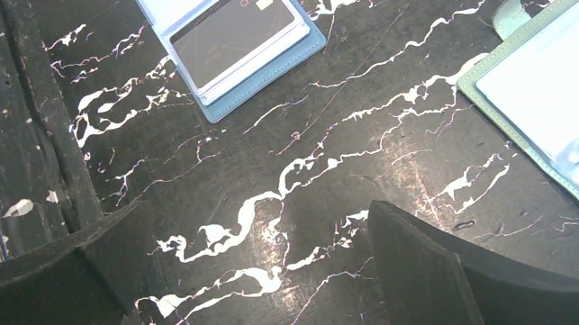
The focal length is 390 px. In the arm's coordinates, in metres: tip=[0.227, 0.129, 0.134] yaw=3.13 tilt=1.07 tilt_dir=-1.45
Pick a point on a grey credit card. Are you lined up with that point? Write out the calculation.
Grey credit card: pixel (240, 22)
Going straight down, the gripper lands at: (302, 218)
Error right in the image ≈ -0.040 m
Error up in the image ≈ 0.143 m
Image right, in the arm's axes = (cos(yaw), sin(yaw)) = (cos(3.13), sin(3.13)) = (-1.000, 0.012)
Image up, in the arm's axes = (-sin(yaw), cos(yaw)) = (-0.012, -1.000)
Move = error right × image right + error up × image up = -0.040 × (-1.000, 0.012) + 0.143 × (-0.012, -1.000) = (0.038, -0.143) m
New position = tip + move = (0.227, 0.129) + (0.038, -0.143) = (0.265, -0.014) m
Length of the move = √(0.038² + (-0.143)²) = 0.148 m
Lined up (within 0.02 m)? 0.148 ≥ 0.02, so no
